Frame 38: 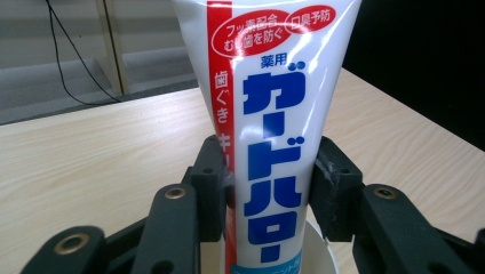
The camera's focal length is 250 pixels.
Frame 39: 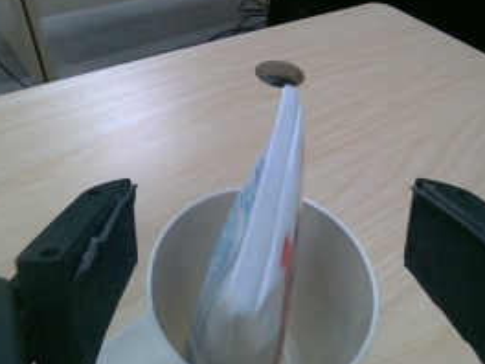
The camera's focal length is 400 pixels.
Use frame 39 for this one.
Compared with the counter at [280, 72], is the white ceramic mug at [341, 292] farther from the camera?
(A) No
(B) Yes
A
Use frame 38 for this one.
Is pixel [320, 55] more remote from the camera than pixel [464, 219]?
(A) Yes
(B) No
B
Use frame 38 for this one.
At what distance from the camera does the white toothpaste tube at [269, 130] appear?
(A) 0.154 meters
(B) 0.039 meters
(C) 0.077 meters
C
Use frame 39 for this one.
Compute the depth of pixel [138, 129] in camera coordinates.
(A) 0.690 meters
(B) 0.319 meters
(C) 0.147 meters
B
